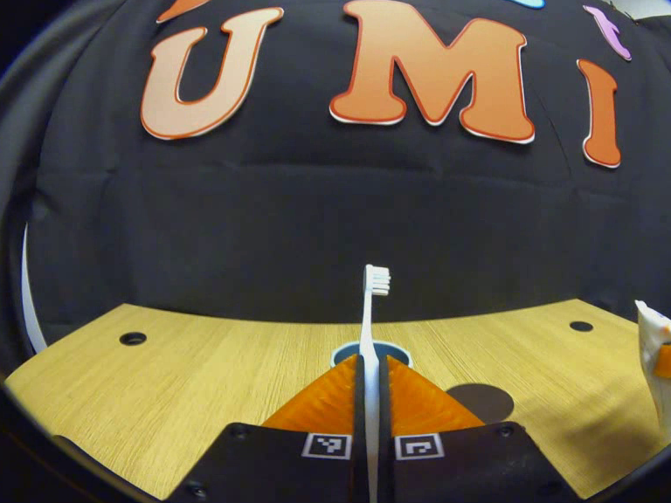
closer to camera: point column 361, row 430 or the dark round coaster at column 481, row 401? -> point column 361, row 430
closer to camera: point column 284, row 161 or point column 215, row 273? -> point column 284, row 161
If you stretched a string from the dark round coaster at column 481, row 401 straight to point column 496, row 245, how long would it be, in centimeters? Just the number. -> 32.9
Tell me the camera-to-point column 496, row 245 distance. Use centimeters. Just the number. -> 47.1
